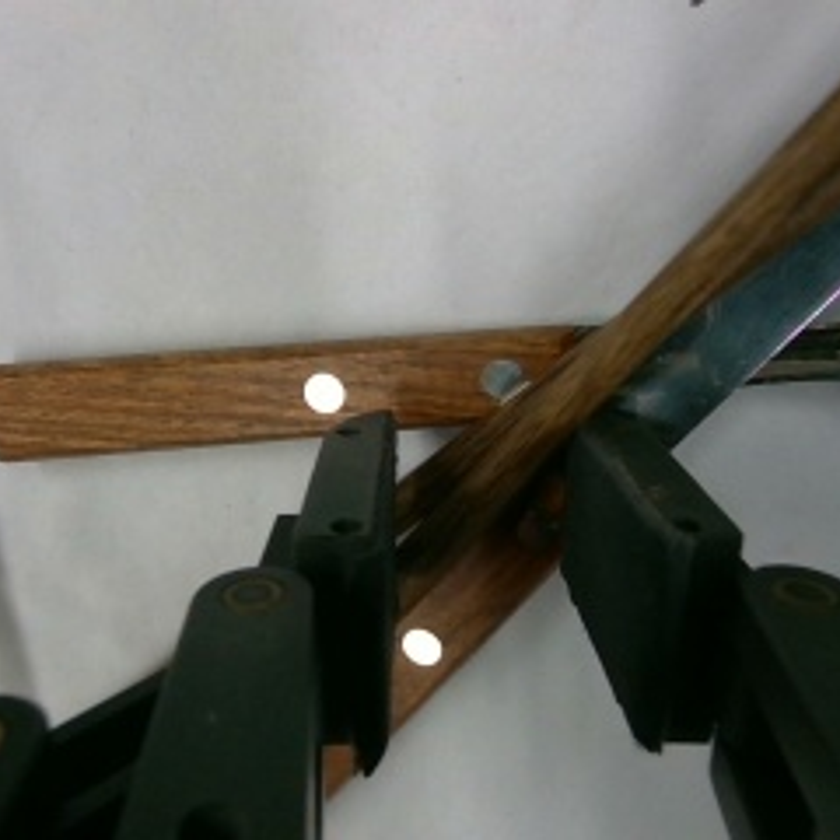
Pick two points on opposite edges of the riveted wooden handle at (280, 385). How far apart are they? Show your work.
Actual span ~ 1.4 cm
Edges: (278, 347), (284, 434)
Span in pixels = sqrt((284 - 278)**2 + (434 - 347)**2) = 87 px
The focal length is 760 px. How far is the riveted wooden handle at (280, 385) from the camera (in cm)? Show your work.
Distance = focal length * actual span / span in pixels = 760 * 1.4 / 87 = 12.2 cm
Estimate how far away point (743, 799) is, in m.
0.065
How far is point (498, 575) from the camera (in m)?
0.098
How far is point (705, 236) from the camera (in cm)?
9.9
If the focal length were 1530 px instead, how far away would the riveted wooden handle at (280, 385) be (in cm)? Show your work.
Distance = focal length * actual span / span in pixels = 1530 * 1.4 / 87 = 24.6 cm
